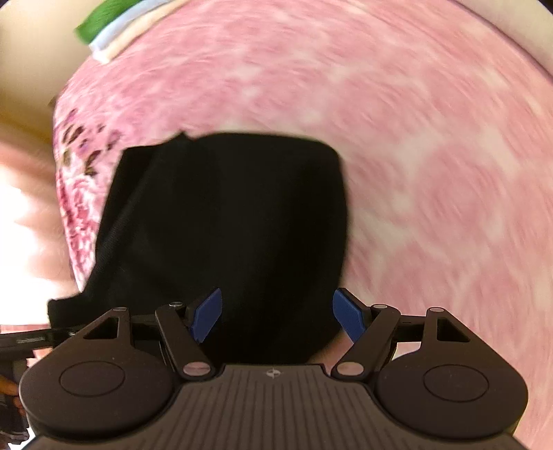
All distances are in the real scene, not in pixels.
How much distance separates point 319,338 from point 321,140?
0.696ft

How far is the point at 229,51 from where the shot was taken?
35.4 cm

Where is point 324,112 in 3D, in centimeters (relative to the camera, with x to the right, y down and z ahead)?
(6.0, -15.3, 28.6)

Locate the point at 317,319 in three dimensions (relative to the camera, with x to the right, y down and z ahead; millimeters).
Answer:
(40, 77, 236)

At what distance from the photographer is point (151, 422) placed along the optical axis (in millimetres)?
39

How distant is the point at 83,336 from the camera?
0.207 feet

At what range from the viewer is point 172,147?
31.2 centimetres

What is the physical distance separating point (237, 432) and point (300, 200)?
0.753ft

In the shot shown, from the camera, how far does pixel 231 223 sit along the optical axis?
10.35 inches

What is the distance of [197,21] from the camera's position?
1.345 feet

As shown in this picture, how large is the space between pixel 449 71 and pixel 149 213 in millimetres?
448

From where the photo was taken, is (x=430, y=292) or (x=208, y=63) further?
(x=208, y=63)

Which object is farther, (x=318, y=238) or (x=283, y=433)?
(x=318, y=238)

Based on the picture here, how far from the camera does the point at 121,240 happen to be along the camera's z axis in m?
0.288

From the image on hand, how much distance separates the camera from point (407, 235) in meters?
0.236

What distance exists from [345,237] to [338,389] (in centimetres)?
21.0
